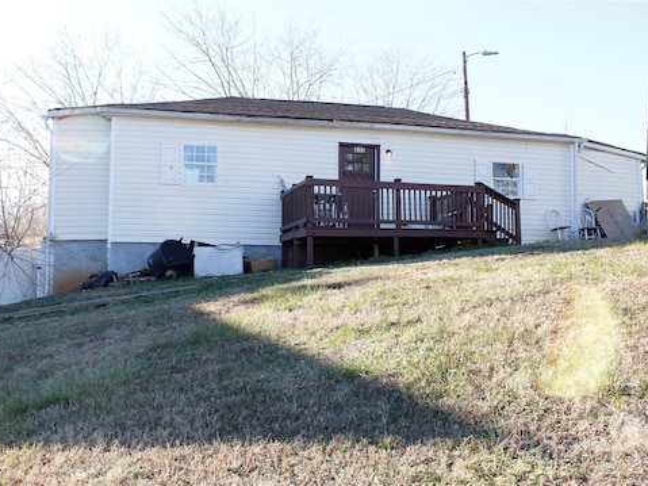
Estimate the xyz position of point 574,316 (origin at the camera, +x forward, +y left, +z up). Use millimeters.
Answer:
(5101, -1825, -533)

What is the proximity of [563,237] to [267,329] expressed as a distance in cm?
1211

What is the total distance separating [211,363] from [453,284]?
107 inches

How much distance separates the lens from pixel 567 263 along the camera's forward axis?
7.64 metres

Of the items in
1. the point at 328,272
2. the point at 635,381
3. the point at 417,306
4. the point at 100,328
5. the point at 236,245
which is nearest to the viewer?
the point at 635,381

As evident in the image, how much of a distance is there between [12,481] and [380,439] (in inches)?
75.0

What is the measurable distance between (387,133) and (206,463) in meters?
12.9

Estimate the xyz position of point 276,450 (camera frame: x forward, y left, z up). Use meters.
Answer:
(3.60, 0.25, -1.08)

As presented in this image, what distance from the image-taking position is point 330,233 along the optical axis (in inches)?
513

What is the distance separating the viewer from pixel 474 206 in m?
13.9

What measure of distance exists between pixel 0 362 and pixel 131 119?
8595 mm

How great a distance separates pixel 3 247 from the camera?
16505 mm

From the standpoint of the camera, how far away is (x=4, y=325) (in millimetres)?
9850

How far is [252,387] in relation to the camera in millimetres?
4672

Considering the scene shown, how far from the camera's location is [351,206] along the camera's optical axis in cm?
1332

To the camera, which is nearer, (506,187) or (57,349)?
(57,349)

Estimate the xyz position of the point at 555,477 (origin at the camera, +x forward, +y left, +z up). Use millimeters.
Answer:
(3095, -1024, -1037)

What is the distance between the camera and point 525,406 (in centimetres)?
382

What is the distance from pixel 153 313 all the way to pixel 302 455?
5.15 m

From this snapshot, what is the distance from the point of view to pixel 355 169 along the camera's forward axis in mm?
15698

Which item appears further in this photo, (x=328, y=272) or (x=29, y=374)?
(x=328, y=272)

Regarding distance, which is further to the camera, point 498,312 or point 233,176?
point 233,176

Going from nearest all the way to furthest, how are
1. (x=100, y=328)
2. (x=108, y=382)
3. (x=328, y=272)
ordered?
(x=108, y=382), (x=100, y=328), (x=328, y=272)
